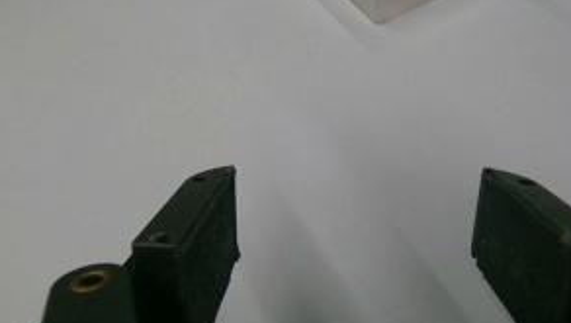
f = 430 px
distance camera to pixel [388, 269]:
11.9cm
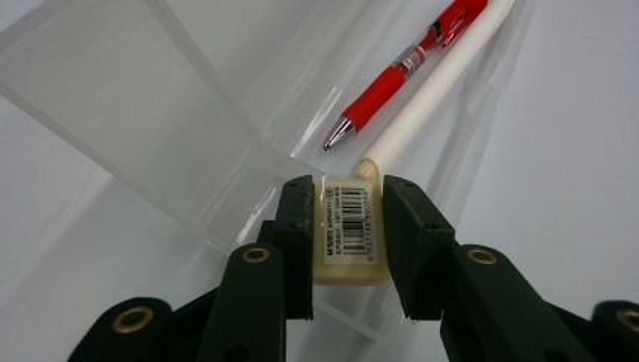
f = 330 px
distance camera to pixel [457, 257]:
6.9cm
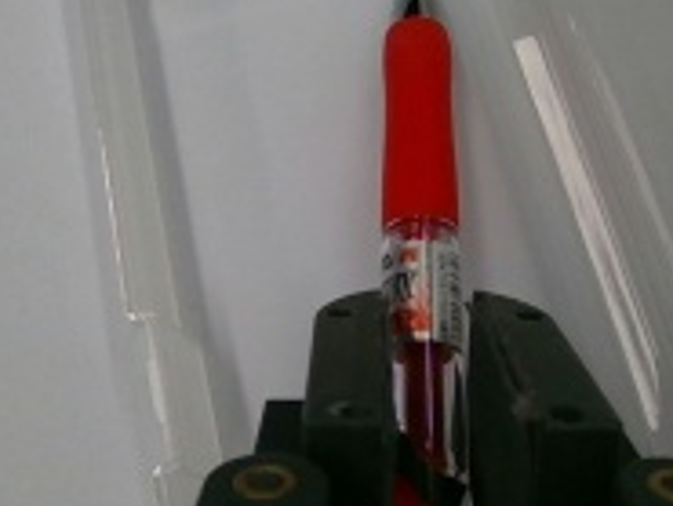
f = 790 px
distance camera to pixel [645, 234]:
12.4cm
